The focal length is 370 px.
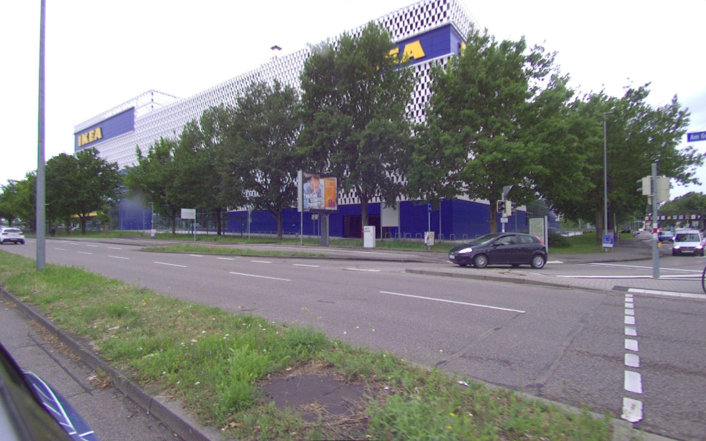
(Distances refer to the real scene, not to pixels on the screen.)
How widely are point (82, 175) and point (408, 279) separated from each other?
71762 mm

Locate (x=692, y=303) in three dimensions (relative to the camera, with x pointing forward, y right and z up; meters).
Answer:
(6.76, 6.36, -1.51)

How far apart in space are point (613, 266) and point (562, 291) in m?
10.4

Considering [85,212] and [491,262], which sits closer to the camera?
[491,262]

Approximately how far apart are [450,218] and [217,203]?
91.7ft

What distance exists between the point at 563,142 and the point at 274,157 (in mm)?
24660

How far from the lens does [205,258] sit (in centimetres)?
1963

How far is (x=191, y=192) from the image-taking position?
44.6m

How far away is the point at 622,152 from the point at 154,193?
52867 mm

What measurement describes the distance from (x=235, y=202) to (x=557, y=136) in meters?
29.1

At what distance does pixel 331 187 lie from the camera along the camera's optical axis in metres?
27.9

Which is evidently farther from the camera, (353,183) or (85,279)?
(353,183)

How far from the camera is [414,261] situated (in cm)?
1796

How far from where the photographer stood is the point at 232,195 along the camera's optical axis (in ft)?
125

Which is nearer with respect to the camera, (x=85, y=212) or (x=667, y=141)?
(x=667, y=141)

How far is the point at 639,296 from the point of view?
24.1 feet

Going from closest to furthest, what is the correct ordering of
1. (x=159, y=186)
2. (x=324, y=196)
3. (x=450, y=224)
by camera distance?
1. (x=324, y=196)
2. (x=450, y=224)
3. (x=159, y=186)

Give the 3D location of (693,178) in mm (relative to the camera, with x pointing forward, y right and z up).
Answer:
(30253, 28549, 3249)

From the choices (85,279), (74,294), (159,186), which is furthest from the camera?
(159,186)

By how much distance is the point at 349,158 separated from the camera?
115 feet

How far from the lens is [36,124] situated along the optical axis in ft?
32.4

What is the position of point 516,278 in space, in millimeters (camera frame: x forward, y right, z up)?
(9618, 4419, -1498)

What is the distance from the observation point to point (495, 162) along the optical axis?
22.1 m
